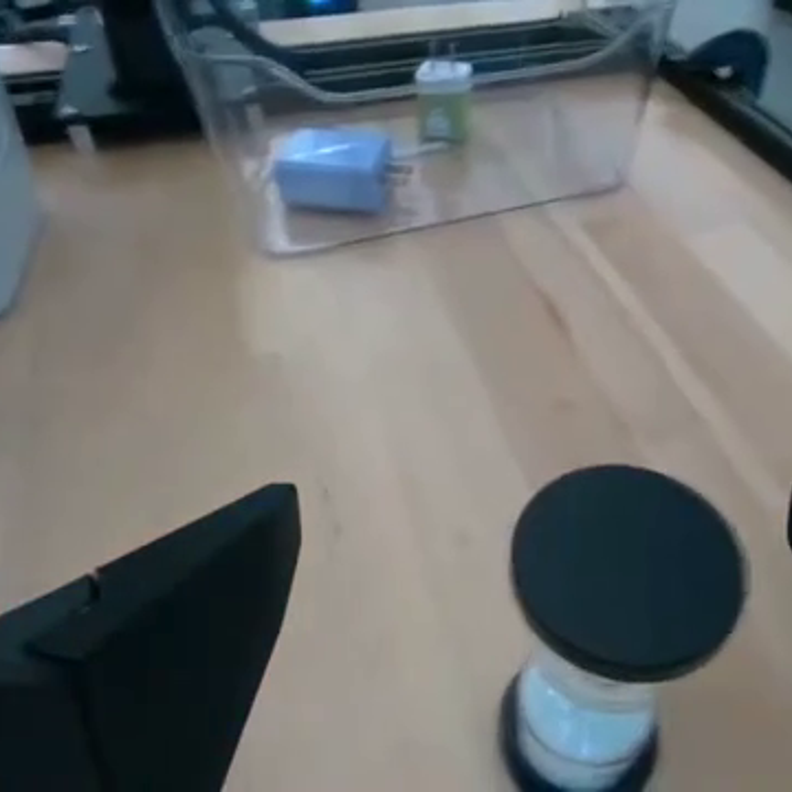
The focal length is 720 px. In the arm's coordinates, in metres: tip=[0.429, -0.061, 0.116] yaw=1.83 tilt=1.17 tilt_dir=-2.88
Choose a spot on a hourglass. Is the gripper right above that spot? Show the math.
Hourglass: pixel (625, 595)
Spot straight below the gripper: (544, 621)
Gap right in the picture ≈ 0.016 m
Gap up in the picture ≈ 0.005 m
Picture right, in the arm's axes = (cos(yaw), sin(yaw)) = (cos(1.83), sin(1.83)) = (-0.256, 0.967)
Picture up, in the arm's axes = (-sin(yaw), cos(yaw)) = (-0.967, -0.256)
Move = gap right * picture right + gap up * picture up = 0.016 * (-0.256, 0.967) + 0.005 * (-0.967, -0.256) = (-0.009, 0.014) m
Goal = tip + move = (0.429, -0.061) + (-0.009, 0.014) = (0.420, -0.047) m
Distance to move = sqrt((-0.009)^2 + 0.014^2) = 0.017 m
Lined up (within 0.02 m)? 0.017 < 0.02, so yes
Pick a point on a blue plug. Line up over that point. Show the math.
Blue plug: pixel (328, 163)
Spot straight below the gripper: (544, 621)
Gap right in the picture ≈ -0.093 m
Gap up in the picture ≈ 0.283 m
Picture right, in the arm's axes = (cos(yaw), sin(yaw)) = (cos(1.83), sin(1.83)) = (-0.256, 0.967)
Picture up, in the arm's axes = (-sin(yaw), cos(yaw)) = (-0.967, -0.256)
Move = gap right * picture right + gap up * picture up = -0.093 * (-0.256, 0.967) + 0.283 * (-0.967, -0.256) = (-0.250, -0.162) m
Goal = tip + move = (0.429, -0.061) + (-0.250, -0.162) = (0.179, -0.223) m
Distance to move = sqrt((-0.250)^2 + (-0.162)^2) = 0.298 m
Already lined up (within 0.02 m)? 0.298 >= 0.02, so no
